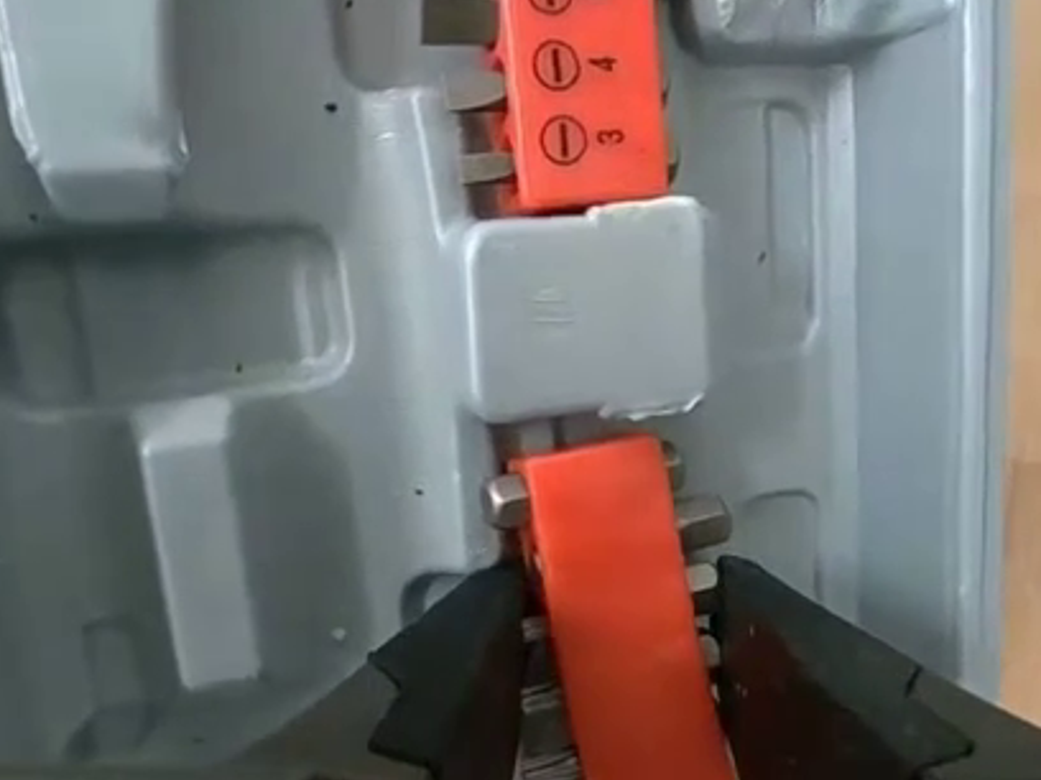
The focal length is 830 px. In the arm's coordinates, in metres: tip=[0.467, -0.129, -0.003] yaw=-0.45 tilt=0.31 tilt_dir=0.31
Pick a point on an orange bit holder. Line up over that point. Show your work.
Orange bit holder: pixel (623, 699)
Going straight down, the gripper lands at: (614, 595)
Error right in the picture ~ -0.005 m
Error up in the picture ~ -0.006 m
Picture right, in the arm's axes = (cos(yaw), sin(yaw)) = (cos(-0.45), sin(-0.45)) = (0.900, -0.435)
Picture up, in the arm's axes = (-sin(yaw), cos(yaw)) = (0.435, 0.900)
Move = error right * picture right + error up * picture up = -0.005 * (0.900, -0.435) + (-0.006) * (0.435, 0.900) = (-0.007, -0.003) m
Goal = tip + move = (0.467, -0.129) + (-0.007, -0.003) = (0.460, -0.132) m
Distance to move = sqrt((-0.007)**2 + (-0.003)**2) = 0.008 m
Lined up already (within 0.02 m)? 0.008 < 0.02, so yes
